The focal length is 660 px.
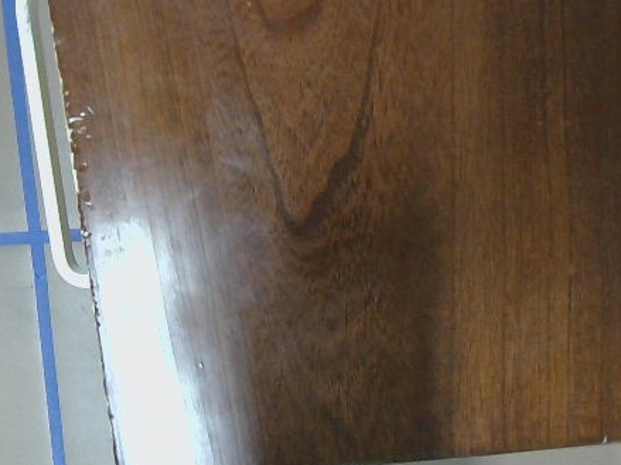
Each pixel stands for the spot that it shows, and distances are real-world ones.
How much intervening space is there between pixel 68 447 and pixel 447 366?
1.174ft

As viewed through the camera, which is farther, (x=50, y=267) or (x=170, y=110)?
(x=50, y=267)

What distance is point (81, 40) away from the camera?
288mm

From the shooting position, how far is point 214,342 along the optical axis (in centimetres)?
30.2

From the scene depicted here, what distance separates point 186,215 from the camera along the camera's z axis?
29.6 centimetres

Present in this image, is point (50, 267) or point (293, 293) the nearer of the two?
point (293, 293)

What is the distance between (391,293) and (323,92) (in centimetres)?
9.6

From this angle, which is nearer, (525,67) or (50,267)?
(525,67)

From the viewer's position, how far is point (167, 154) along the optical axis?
0.294 meters

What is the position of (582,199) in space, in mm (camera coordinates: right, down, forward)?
(122, -14, 302)

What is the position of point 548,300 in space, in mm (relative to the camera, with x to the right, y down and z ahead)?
(109, 31, 306)

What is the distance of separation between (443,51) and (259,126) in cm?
8.7

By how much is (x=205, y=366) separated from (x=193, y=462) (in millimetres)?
47

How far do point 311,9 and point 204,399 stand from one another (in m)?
0.183

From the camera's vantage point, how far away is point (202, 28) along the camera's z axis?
0.950 feet

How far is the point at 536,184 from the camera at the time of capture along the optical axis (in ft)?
0.988

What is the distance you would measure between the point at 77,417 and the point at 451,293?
0.356 meters

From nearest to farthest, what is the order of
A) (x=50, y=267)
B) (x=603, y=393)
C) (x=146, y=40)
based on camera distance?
(x=146, y=40) → (x=603, y=393) → (x=50, y=267)

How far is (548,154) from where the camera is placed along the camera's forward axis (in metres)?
0.300

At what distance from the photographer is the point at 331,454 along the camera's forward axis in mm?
308

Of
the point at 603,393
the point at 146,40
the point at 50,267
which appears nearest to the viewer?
the point at 146,40

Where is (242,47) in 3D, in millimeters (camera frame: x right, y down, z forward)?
(-30, -81, 291)

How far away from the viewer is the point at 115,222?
0.295m
